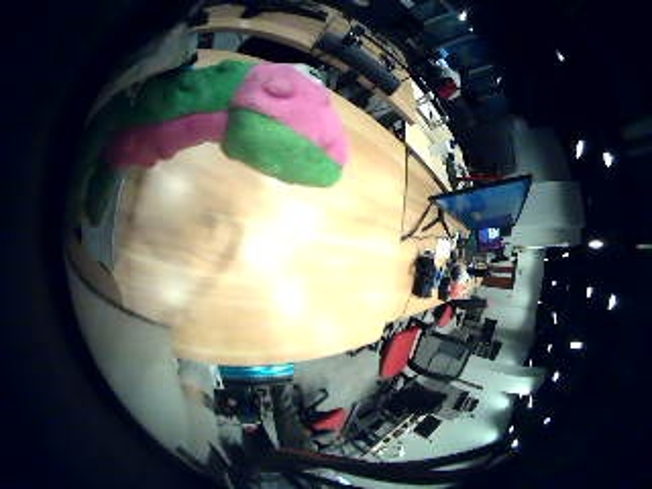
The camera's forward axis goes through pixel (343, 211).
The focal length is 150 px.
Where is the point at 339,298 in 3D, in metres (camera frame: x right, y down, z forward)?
(-0.001, 0.194, 0.372)

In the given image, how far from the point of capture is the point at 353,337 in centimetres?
39.3

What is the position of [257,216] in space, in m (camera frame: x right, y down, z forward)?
(-0.158, -0.012, 0.274)

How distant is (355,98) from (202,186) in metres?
1.04

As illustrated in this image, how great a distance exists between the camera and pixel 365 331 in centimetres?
42.2

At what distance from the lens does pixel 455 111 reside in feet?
5.73

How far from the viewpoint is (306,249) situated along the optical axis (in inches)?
12.94

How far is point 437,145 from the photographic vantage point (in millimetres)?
724

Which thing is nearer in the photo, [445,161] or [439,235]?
[439,235]

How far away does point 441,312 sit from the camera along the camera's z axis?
1.61 m

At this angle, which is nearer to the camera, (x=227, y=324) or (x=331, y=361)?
(x=227, y=324)

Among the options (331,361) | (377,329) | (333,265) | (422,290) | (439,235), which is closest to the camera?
(333,265)

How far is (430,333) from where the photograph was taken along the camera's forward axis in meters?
1.01

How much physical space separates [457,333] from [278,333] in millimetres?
5357

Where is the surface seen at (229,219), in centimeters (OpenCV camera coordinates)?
(-20.3, -0.8, 24.3)

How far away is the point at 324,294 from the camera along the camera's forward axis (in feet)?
1.15

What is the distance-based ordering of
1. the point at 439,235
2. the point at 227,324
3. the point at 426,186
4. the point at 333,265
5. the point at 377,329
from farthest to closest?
1. the point at 439,235
2. the point at 426,186
3. the point at 377,329
4. the point at 333,265
5. the point at 227,324

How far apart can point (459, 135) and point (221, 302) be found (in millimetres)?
3491

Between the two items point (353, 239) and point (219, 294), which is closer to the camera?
point (219, 294)

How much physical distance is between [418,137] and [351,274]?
80.7 centimetres

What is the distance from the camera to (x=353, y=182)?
405 millimetres

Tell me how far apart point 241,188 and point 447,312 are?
2456 mm

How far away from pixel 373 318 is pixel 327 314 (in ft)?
0.62
